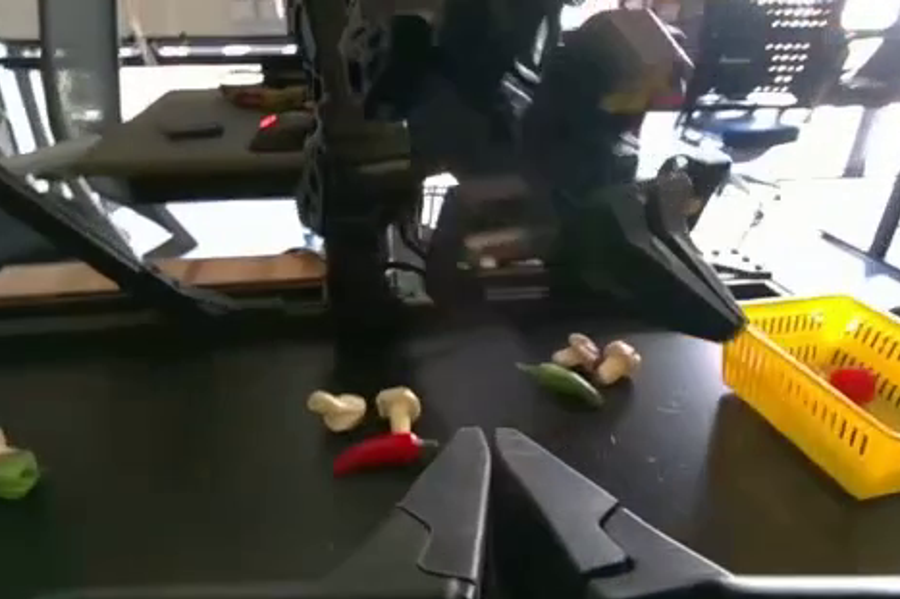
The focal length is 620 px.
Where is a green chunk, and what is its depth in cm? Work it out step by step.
Location: (555, 378)
Edges: (519, 364), (602, 397)
Apparent size = √((602 - 519)² + (397 - 364)²) = 89 px
Real size ≈ 6.9 cm
Depth = focal length · real size / apparent size = 620 · 6.9 / 89 = 48.1 cm
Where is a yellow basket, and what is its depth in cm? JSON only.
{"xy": [860, 440], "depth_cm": 33.7}
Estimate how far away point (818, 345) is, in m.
0.46
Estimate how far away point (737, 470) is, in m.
0.38
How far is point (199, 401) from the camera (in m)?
0.44
